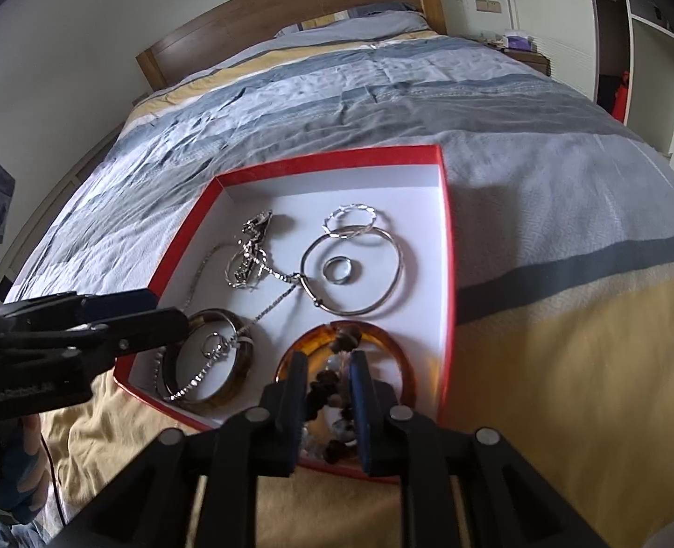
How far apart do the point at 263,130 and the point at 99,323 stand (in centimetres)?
41.0

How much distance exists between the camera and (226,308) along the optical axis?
7.84 inches

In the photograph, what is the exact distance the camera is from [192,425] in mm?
118

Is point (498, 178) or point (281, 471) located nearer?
point (281, 471)

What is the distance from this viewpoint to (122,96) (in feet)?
4.469

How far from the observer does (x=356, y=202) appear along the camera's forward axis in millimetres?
224

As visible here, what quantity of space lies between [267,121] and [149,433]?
485mm

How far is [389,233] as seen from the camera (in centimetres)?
19.7

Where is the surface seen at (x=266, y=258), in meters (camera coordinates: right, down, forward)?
(-0.054, -0.012, 0.215)

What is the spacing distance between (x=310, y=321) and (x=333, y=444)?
8.1 cm

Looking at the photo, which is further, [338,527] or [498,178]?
[498,178]

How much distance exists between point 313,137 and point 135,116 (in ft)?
4.791

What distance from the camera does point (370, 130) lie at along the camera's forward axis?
12.03 inches

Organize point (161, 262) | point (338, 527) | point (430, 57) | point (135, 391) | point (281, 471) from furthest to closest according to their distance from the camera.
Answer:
point (430, 57) > point (161, 262) > point (135, 391) > point (338, 527) > point (281, 471)

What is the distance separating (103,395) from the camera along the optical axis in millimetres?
174

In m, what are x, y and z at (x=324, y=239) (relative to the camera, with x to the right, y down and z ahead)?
(-0.009, -0.025, 0.210)

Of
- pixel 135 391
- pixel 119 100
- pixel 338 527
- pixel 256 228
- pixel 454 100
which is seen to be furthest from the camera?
pixel 119 100

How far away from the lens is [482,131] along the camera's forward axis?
0.843 feet

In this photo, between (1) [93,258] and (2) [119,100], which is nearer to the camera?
(1) [93,258]

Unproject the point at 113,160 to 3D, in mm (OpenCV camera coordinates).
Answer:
(-903, -474, 837)

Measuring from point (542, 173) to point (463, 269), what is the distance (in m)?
0.141

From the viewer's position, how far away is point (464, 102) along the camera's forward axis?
1.061ft

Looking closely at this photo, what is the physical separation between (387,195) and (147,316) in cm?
18.6
